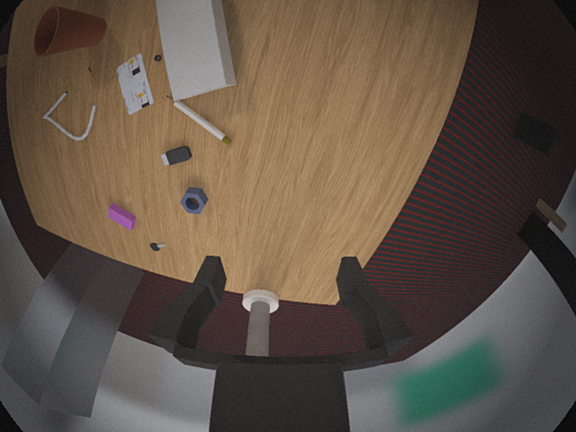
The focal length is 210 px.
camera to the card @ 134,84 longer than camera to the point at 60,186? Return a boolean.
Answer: false
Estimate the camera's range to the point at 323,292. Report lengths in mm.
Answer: ~495 mm
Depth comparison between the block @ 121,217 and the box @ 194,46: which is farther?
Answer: the block
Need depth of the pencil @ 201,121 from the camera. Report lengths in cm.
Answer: ~25.5 cm
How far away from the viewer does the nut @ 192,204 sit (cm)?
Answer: ~33.4 cm
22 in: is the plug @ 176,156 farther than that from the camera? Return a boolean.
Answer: false
